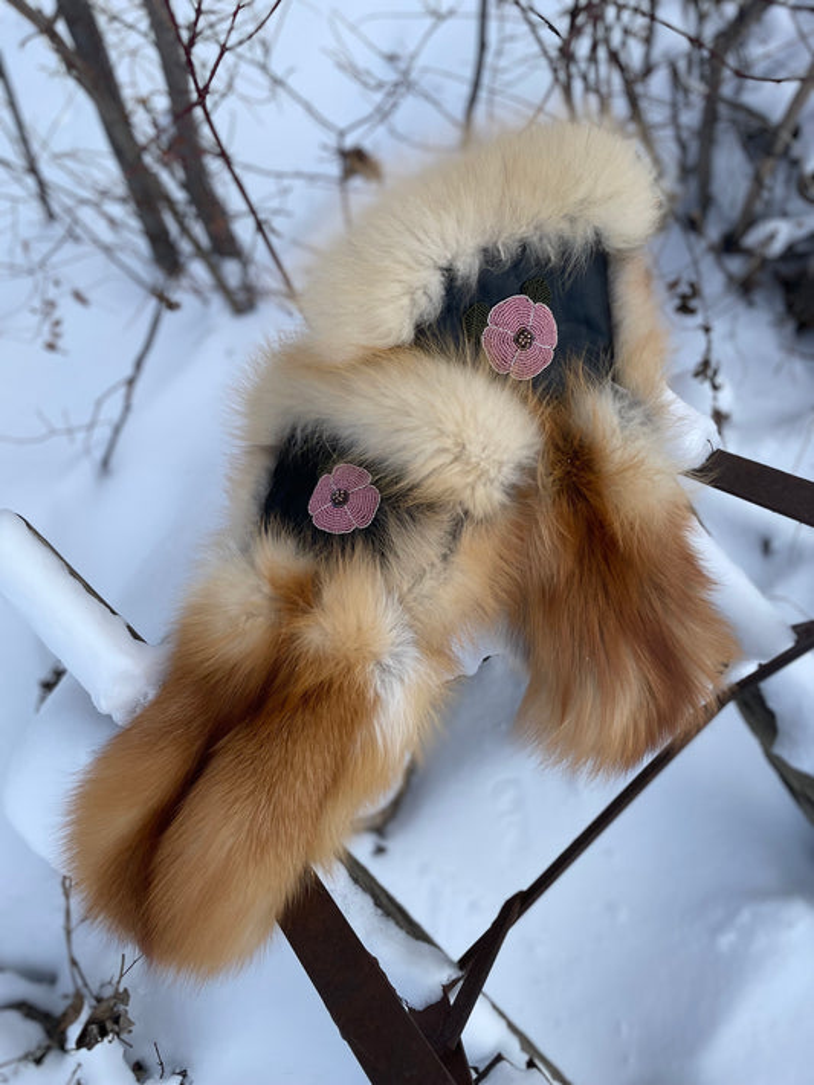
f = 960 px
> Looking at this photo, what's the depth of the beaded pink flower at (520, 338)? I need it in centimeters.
About 52.5cm
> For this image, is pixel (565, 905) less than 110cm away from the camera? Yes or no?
Yes
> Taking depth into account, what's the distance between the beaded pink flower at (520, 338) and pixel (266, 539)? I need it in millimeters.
About 177mm
